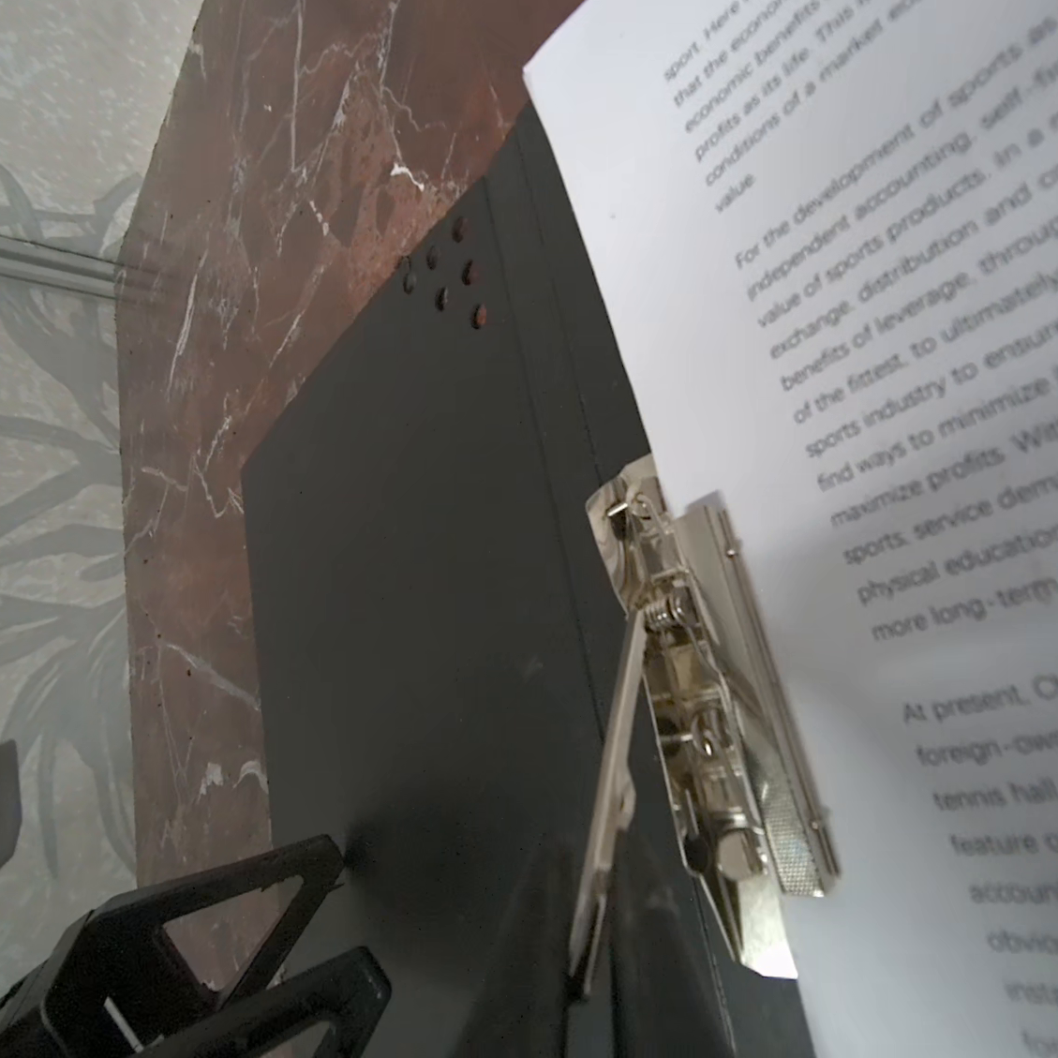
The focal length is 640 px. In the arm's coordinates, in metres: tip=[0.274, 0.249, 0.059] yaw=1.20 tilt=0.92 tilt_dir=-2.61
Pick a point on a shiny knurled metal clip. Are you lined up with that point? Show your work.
Shiny knurled metal clip: pixel (747, 810)
Where the gripper would land if lowered straight down: (728, 787)
Offset right in the picture ≈ 0.004 m
Offset up in the picture ≈ -0.003 m
Picture right, in the arm's axes = (cos(yaw), sin(yaw)) = (cos(1.20), sin(1.20)) = (0.362, 0.932)
Picture up, in the arm's axes = (-sin(yaw), cos(yaw)) = (-0.932, 0.362)
Move = offset right · picture right + offset up · picture up = 0.004 · (0.362, 0.932) + (-0.003) · (-0.932, 0.362) = (0.004, 0.003) m
Goal = tip + move = (0.274, 0.249) + (0.004, 0.003) = (0.278, 0.252) m
Length of the move = √(0.004² + 0.003²) = 0.005 m
Lined up (within 0.02 m)? 0.005 < 0.02, so yes
